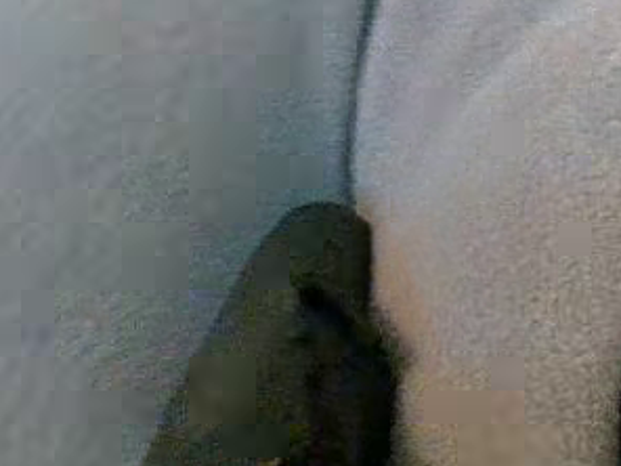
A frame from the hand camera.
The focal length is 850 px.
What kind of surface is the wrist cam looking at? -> It's a close-up of pale, soft-looking fabric with a dark seam or fold line running down it.
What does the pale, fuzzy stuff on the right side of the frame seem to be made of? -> Soft fabric, maybe fleece or towel
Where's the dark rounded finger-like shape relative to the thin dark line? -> Directly below it
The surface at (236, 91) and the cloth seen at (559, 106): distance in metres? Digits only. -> 0.039
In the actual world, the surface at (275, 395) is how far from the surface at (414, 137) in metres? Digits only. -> 0.033
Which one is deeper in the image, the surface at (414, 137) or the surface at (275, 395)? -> surface at (414, 137)
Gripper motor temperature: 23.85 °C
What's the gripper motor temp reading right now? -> 23.85 °C
